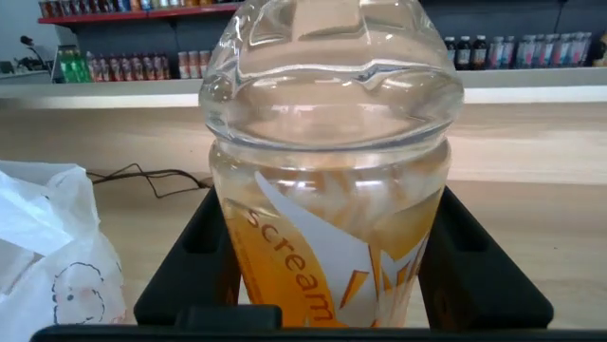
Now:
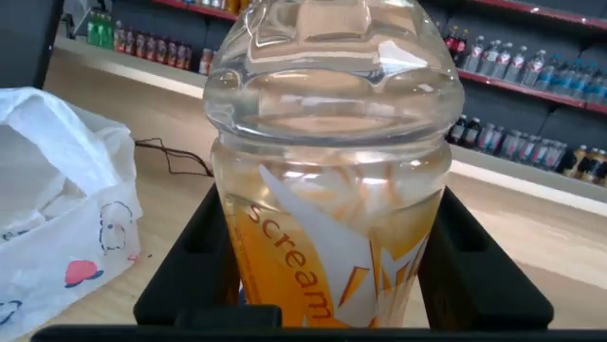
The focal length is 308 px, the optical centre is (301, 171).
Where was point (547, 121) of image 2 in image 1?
[562, 13]
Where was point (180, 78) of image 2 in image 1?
[131, 92]
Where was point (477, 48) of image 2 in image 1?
out of view
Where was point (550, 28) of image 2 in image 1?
out of view
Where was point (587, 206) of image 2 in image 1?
out of view
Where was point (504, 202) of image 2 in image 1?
[542, 122]
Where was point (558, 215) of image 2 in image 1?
out of view
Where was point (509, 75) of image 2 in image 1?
out of view
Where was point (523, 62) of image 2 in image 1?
out of view
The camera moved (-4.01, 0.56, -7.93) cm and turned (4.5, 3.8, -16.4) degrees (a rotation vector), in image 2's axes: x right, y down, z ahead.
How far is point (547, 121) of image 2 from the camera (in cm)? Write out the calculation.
In image 1: (562, 13)
Lens distortion: too large to triangulate
Depth ≈ 169.4 cm
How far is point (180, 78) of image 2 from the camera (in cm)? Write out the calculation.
In image 1: (131, 92)
Lens distortion: small
Without the rotation = (131, 92) rotated by (-4.5, -3.8, 16.4) degrees = (135, 67)
Parallax in x = 135 - 180 = -45 px
Pixels from centre = 135 - 301 = -166 px
Depth = (focal length · move right - pixels from centre · move ahead) / parallax = (308 · (-4.01) - (-166) · (-7.93)) / (-45) = (-1235.08 - 1316.38) / (-45) = -2551.46 / (-45) = 56.7 cm
